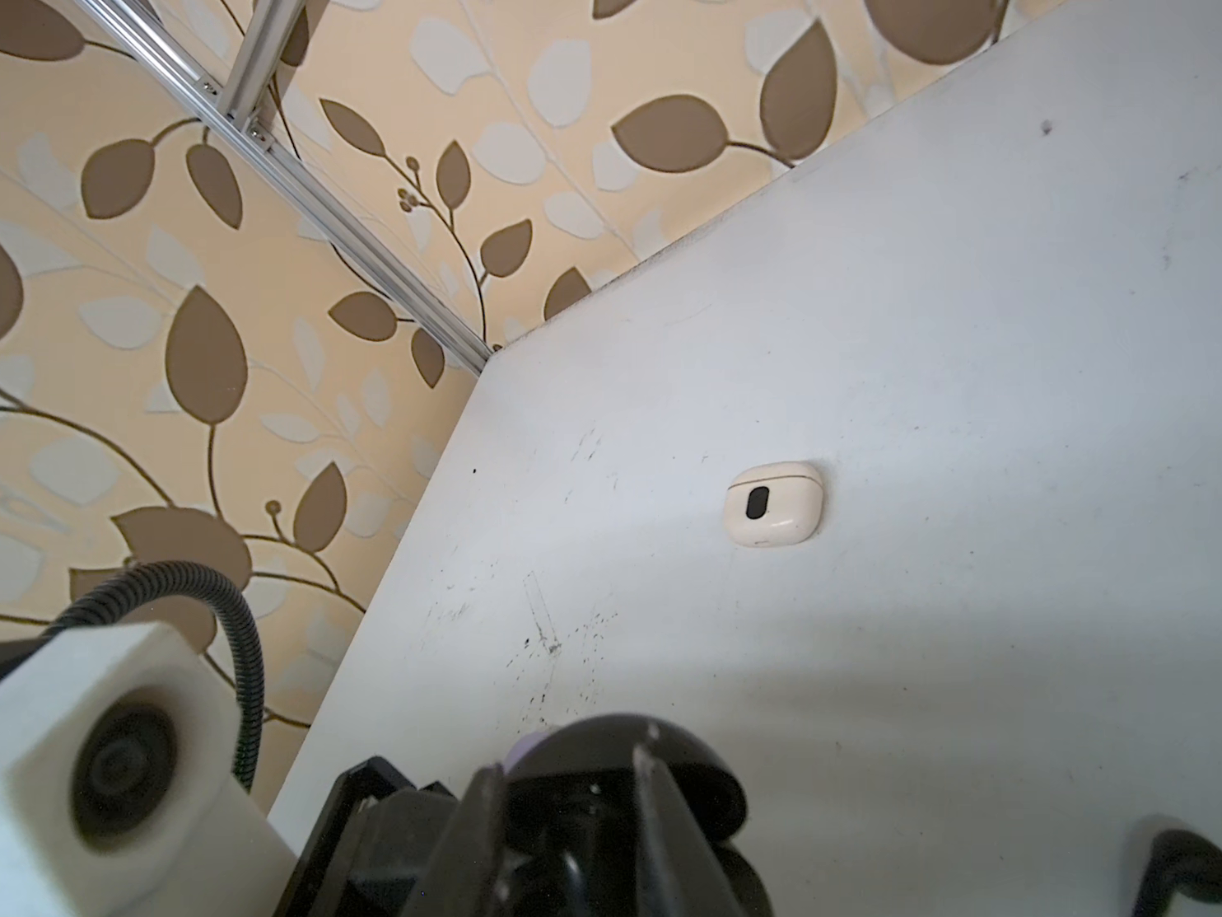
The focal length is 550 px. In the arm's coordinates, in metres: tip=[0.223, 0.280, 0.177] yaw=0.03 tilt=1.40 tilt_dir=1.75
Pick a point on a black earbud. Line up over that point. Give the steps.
Black earbud: pixel (1180, 882)
Where the gripper would land: (570, 799)
Offset right in the picture: about 0.074 m
Offset up in the picture: about 0.008 m (as if seen from straight overhead; perspective puts the point's pixel below the landing spot)
Picture right, in the arm's axes = (cos(yaw), sin(yaw)) = (cos(0.03), sin(0.03)) = (1.000, 0.030)
Picture up, in the arm's axes = (-sin(yaw), cos(yaw)) = (-0.030, 1.000)
Move = offset right * picture right + offset up * picture up = 0.074 * (1.000, 0.030) + 0.008 * (-0.030, 1.000) = (0.074, 0.010) m
Goal = tip + move = (0.223, 0.280) + (0.074, 0.010) = (0.297, 0.290) m
Length of the move = sqrt(0.074^2 + 0.010^2) = 0.075 m
Lined up before moving (within 0.02 m)? 0.075 >= 0.02, so no
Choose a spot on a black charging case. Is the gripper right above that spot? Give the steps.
Black charging case: pixel (622, 771)
Where the gripper would land: (570, 799)
Offset right in the picture: about 0.009 m
Offset up in the picture: about 0.003 m
Picture right, in the arm's axes = (cos(yaw), sin(yaw)) = (cos(0.03), sin(0.03)) = (1.000, 0.030)
Picture up, in the arm's axes = (-sin(yaw), cos(yaw)) = (-0.030, 1.000)
Move = offset right * picture right + offset up * picture up = 0.009 * (1.000, 0.030) + 0.003 * (-0.030, 1.000) = (0.009, 0.003) m
Goal = tip + move = (0.223, 0.280) + (0.009, 0.003) = (0.232, 0.283) m
Length of the move = sqrt(0.009^2 + 0.003^2) = 0.009 m
Lined up (within 0.02 m)? 0.009 < 0.02, so yes
